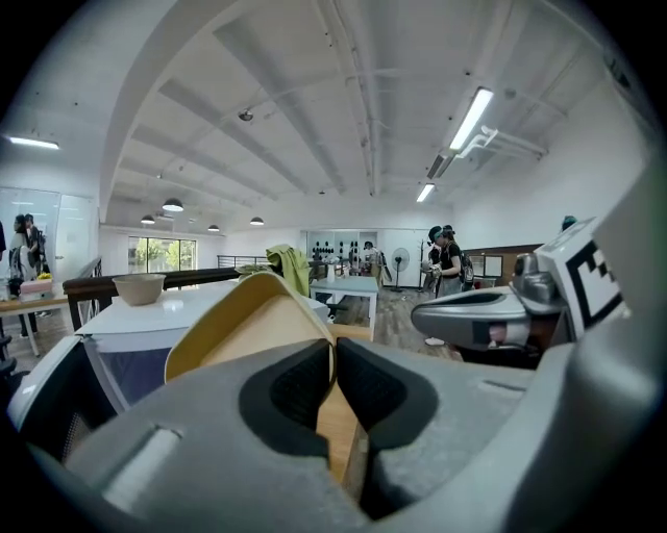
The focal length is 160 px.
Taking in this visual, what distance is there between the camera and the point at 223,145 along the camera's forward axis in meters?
2.670

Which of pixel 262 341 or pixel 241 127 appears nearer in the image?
pixel 262 341

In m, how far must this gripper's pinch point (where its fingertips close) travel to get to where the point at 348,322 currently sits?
2.704

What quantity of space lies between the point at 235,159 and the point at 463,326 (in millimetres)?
5027

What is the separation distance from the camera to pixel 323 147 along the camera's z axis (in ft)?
10.311

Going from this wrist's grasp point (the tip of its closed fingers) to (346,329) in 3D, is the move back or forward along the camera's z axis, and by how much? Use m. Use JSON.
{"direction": "forward", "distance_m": 0.614}

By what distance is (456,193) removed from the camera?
389.4 centimetres

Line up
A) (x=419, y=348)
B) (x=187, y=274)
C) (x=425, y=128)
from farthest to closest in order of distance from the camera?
(x=425, y=128) > (x=419, y=348) > (x=187, y=274)

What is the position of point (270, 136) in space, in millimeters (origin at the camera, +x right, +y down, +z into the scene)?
(-1340, -2767, 2758)

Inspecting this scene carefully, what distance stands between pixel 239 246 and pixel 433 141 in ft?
22.669

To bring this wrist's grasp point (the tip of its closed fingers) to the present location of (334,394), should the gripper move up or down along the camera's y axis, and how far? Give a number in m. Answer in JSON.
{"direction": "down", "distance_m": 0.280}

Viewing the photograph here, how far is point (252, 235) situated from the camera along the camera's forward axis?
577.8 cm

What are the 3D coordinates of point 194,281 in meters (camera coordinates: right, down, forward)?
(-0.723, 0.098, 0.669)

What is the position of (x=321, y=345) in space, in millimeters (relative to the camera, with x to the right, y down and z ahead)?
(-7, 54, 96)

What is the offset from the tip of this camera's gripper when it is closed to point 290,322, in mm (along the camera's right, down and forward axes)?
(-46, 1, 26)

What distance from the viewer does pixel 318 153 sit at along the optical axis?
325.5 centimetres

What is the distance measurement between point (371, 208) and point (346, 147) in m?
2.489

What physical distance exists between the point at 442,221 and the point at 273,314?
20.401ft

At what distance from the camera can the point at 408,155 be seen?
302.7cm

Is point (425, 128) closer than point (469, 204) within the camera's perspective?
Yes

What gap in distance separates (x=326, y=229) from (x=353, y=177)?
197.9cm

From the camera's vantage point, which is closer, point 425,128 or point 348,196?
point 425,128

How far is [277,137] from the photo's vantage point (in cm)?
280.8

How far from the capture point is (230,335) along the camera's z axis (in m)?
0.143

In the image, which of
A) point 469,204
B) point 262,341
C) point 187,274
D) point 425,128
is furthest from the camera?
point 469,204

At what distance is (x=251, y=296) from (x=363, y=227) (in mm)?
5433

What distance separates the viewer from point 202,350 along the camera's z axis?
0.133 metres
